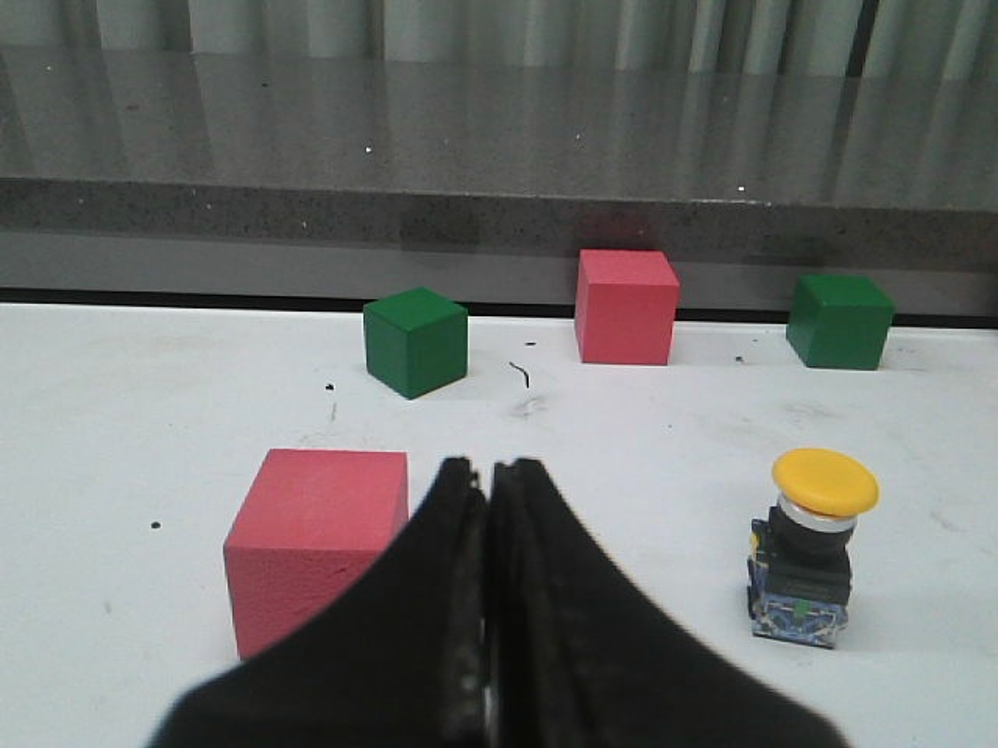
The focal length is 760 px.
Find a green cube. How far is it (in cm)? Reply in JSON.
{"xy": [414, 328], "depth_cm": 45.7}
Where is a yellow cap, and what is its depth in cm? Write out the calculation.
Pixel: (822, 482)
Edges: (777, 483), (877, 483)
Size in pixels = 877 − 777 = 100 px
True size ≈ 3.7 cm
Depth = focal length × true size ÷ size in pixels = 760 × 3.7 ÷ 100 = 28.1 cm
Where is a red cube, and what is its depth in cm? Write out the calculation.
Pixel: (629, 287)
Edges: (624, 364), (629, 251)
Size in pixels = √((629 − 624)² + (364 − 251)²) = 113 px
True size ≈ 7.9 cm
Depth = focal length × true size ÷ size in pixels = 760 × 7.9 ÷ 113 = 53.1 cm
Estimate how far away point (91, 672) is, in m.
0.294
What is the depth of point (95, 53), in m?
1.067
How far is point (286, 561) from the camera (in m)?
0.276
